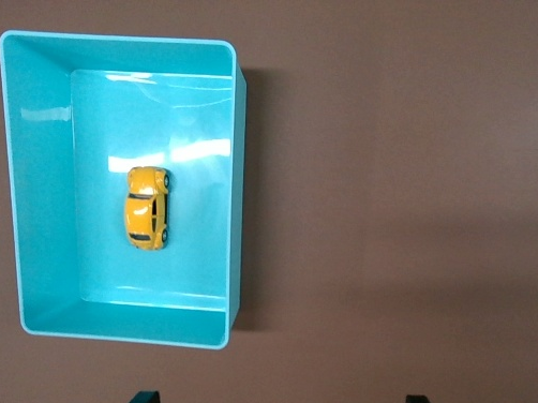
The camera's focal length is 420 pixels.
Q1. What is the length of the yellow beetle car at its widest or tallest, whichever is longer?
A1. Measured end to end, the yellow beetle car is approximately 4.0 inches.

